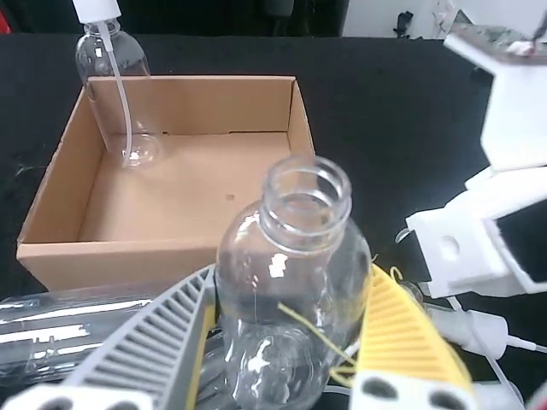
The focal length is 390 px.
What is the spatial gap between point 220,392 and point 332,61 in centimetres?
34.5

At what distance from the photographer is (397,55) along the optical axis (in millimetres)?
427

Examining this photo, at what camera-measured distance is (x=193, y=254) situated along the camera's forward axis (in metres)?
0.205

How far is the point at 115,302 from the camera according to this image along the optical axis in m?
0.216

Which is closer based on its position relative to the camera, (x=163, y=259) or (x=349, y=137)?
(x=163, y=259)

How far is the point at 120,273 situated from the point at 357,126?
0.236 m

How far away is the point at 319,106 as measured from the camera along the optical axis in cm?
36.7

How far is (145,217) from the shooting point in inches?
10.83

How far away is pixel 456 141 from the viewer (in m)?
0.342

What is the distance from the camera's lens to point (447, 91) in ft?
1.268

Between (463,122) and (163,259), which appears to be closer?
(163,259)

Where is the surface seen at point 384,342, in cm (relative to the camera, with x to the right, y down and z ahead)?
(2.8, 3.3, 9.0)

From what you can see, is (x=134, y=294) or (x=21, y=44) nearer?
(x=134, y=294)

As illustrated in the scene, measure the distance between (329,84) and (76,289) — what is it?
0.957 feet

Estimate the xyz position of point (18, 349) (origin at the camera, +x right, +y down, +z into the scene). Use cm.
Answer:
(-12.7, 7.8, 20.2)

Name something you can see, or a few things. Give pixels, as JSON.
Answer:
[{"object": "held bottle", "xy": [299, 231]}]

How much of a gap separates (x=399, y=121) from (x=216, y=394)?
0.277 metres

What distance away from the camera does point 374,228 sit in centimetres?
28.0
